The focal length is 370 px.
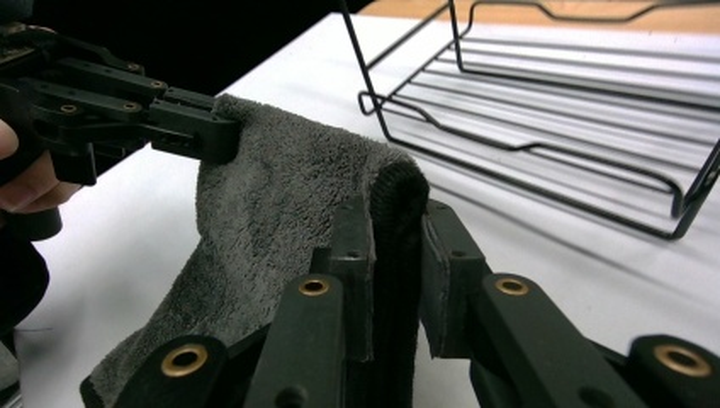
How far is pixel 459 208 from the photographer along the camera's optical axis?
0.777 ft

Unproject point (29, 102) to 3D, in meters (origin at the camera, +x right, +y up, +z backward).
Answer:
(-0.133, 0.041, -0.148)

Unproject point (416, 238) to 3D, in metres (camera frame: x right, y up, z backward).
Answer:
(0.015, -0.009, -0.094)

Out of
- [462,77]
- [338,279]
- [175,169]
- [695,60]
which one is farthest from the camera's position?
[175,169]

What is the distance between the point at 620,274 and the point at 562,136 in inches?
4.20

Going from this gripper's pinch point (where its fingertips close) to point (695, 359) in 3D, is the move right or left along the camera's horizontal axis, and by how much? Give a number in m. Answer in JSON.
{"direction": "right", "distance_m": 0.039}

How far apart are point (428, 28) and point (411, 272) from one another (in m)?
0.402

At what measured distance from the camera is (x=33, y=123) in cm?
15.1

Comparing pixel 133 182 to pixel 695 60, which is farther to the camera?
pixel 133 182

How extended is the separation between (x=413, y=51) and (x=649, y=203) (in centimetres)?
27.3

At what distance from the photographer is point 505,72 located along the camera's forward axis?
319 millimetres

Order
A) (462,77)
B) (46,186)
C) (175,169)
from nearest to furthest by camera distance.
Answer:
(46,186)
(462,77)
(175,169)

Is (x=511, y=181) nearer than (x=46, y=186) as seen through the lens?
No

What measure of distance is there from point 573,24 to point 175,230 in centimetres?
40.4

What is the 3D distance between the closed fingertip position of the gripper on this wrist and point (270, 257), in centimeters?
6.6

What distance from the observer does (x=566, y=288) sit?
0.183 m

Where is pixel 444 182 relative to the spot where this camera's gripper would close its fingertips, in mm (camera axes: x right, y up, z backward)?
(50, 21, -144)

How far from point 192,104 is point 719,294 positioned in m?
0.258

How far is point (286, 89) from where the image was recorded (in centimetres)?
43.2

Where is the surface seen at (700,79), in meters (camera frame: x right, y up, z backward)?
(0.227, 0.083, -0.244)

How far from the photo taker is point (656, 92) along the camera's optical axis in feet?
0.817

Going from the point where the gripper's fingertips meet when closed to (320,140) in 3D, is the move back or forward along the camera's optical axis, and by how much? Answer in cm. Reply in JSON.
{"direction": "forward", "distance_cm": 2.5}

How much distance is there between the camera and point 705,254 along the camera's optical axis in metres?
0.173

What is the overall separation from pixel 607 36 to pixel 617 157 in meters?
0.149

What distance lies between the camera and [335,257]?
0.245ft

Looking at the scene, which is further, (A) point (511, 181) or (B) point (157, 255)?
(B) point (157, 255)

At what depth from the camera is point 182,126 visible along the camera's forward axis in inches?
6.79
